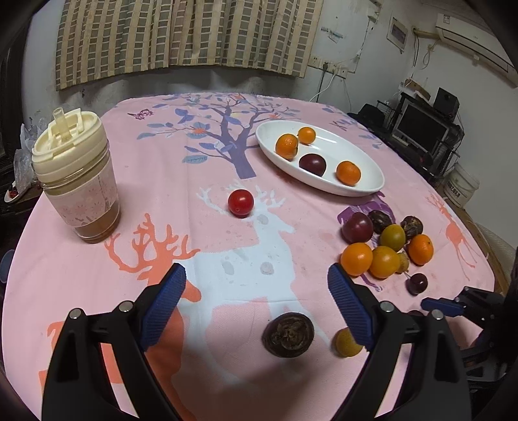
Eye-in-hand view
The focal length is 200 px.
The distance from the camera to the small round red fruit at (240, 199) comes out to 0.22 m.
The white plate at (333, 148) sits 0.41 m from the camera.
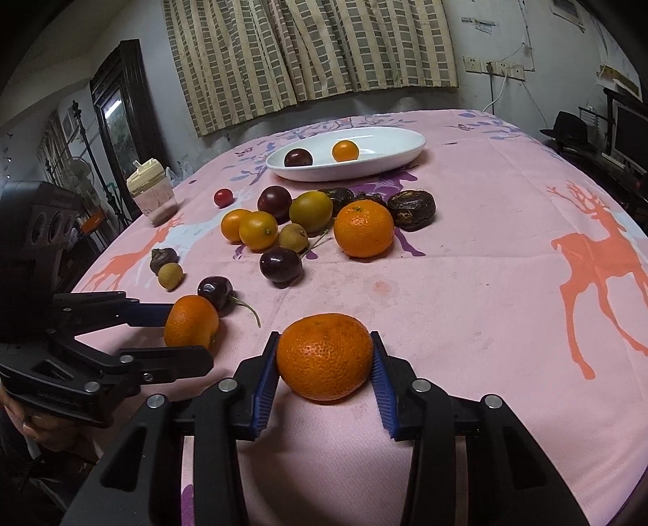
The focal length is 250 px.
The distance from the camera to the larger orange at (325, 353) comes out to 0.09 m.
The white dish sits 0.38 m from the camera.
